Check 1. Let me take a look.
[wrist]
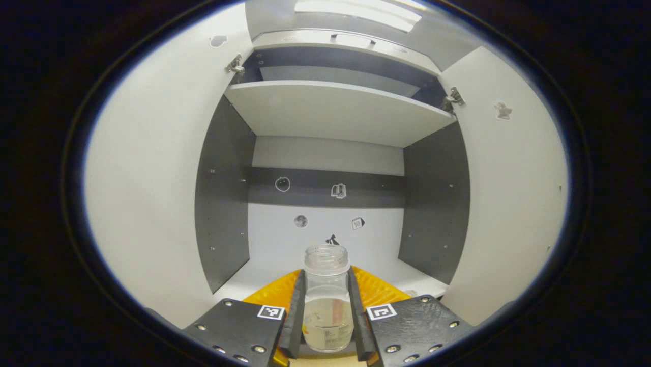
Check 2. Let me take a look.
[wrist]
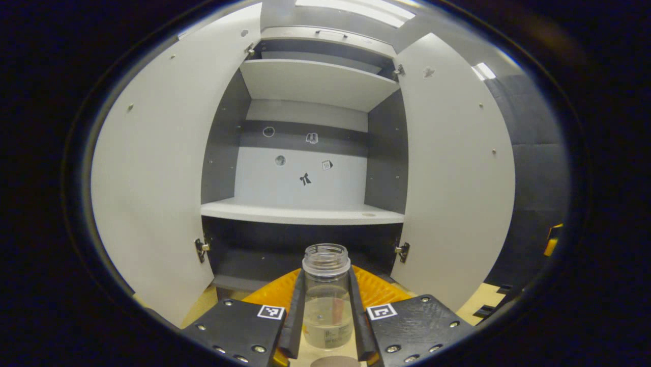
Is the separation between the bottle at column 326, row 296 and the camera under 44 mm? No
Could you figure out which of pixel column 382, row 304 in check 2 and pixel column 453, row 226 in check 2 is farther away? Of pixel column 382, row 304 in check 2 and pixel column 453, row 226 in check 2, the more remote from the camera is pixel column 453, row 226 in check 2.
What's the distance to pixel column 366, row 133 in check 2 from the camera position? The depth of pixel column 366, row 133 in check 2 is 661 mm.
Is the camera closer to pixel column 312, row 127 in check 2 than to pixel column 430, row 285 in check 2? No
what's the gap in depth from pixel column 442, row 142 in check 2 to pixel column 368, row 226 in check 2 The distance from the camera to pixel column 368, row 226 in check 2 exceeds that to pixel column 442, row 142 in check 2 by 286 mm.
